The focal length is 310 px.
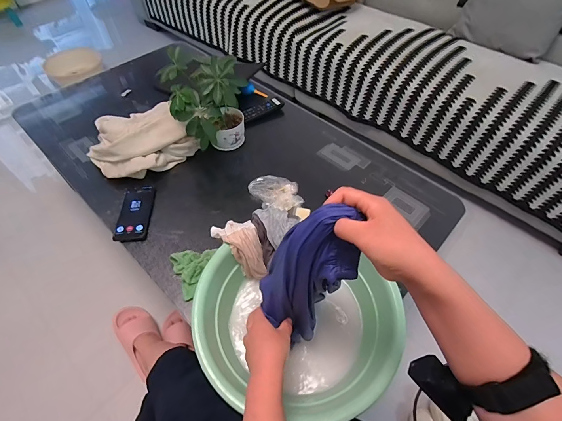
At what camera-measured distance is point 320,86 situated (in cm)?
143.9

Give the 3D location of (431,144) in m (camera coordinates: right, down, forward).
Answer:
(0.625, -0.274, 1.270)

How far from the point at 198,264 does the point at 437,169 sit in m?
1.16

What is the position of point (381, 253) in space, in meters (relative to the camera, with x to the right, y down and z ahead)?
(0.095, 0.041, 0.290)

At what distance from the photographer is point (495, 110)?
3.536 feet

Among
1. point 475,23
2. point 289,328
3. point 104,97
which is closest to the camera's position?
point 289,328

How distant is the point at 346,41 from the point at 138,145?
3.358 ft

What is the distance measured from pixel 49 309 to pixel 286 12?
1623mm

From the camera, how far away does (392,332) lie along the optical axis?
503 millimetres

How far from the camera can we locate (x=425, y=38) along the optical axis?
1314 millimetres

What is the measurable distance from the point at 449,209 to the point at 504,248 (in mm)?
935

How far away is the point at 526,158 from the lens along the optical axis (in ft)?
3.40

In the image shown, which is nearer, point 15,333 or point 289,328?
point 289,328

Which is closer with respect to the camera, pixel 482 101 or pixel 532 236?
pixel 482 101

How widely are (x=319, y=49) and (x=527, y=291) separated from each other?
151.4cm

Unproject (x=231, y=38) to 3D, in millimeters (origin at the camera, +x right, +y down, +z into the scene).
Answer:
(-265, -916, 1633)

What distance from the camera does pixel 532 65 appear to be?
1203mm

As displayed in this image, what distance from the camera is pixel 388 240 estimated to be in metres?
0.29

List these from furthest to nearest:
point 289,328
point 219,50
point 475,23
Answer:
point 219,50
point 475,23
point 289,328

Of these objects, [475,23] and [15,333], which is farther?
[475,23]

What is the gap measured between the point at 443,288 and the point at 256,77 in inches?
61.77

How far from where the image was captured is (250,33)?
5.118 ft

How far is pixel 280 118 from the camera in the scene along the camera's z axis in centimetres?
103.6
